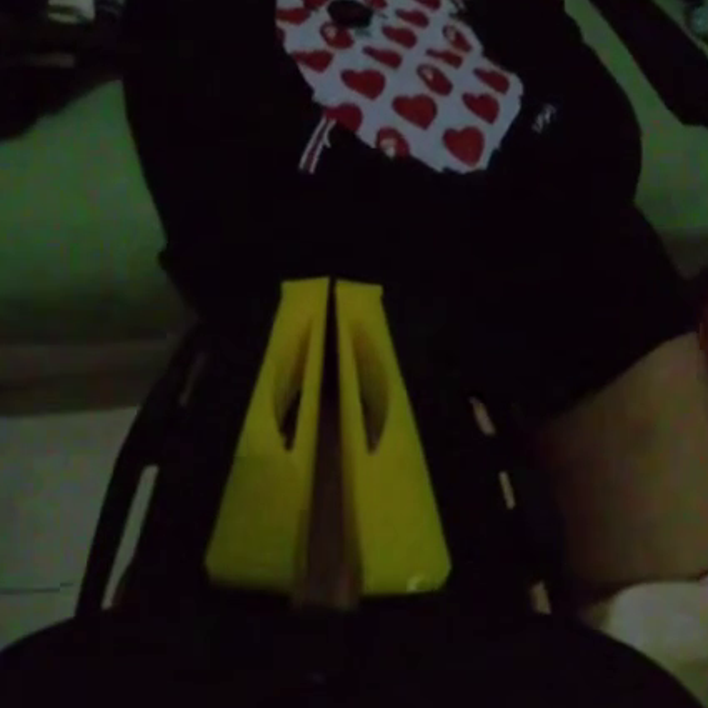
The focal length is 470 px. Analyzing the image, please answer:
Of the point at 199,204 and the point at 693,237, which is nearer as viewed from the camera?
the point at 199,204

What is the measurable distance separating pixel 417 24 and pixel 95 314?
0.615 meters

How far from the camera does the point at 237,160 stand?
1.526 feet

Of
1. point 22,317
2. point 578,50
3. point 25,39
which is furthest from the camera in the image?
point 578,50

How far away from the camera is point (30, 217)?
0.404 metres

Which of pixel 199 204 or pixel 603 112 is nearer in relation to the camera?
pixel 199 204

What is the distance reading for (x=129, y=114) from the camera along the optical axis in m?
0.443

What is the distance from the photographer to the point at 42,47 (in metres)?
0.349

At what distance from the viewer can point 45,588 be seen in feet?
2.672

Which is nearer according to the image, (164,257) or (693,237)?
(164,257)

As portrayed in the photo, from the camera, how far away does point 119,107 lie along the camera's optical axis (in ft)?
1.465

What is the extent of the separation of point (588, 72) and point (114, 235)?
2.520ft

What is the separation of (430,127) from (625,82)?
0.512 metres

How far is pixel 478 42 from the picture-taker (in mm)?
616

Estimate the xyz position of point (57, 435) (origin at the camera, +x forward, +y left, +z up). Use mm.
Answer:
(918, 662, -195)

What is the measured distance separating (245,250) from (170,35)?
31.5cm

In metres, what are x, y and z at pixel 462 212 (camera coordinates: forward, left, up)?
(0.515, -0.126, 0.162)

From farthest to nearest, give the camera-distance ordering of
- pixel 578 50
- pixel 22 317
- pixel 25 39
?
1. pixel 578 50
2. pixel 22 317
3. pixel 25 39

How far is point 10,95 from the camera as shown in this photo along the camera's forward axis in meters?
0.375

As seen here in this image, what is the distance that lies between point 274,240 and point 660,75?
0.923 metres

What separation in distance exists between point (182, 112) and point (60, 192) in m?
0.162

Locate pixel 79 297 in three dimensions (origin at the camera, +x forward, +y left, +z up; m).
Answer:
(0.463, 0.306, 0.059)

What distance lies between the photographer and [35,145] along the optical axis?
1.338 feet
